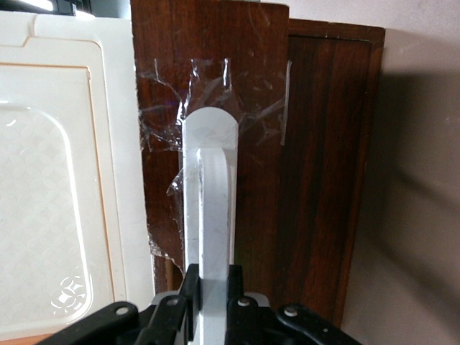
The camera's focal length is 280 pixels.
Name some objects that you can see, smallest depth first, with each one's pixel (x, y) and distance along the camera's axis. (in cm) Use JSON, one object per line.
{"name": "clear plastic tape", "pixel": [257, 100], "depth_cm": 15.5}
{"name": "white plastic panel", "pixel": [74, 236], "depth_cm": 26.0}
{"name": "brown wooden door", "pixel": [298, 200], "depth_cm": 28.2}

